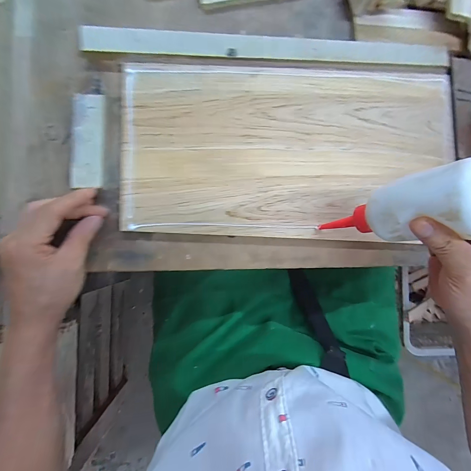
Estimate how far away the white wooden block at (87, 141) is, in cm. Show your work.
Opposite edges: (89, 94), (85, 187)
Real size: about 10.4 cm
Size in pixels = sqrt((89 - 85)^2 + (187 - 94)^2) = 93 px
Focal length: about 280 px
Distance from the camera = focal length * real size / size in pixels = 280 * 10.4 / 93 = 31.3 cm
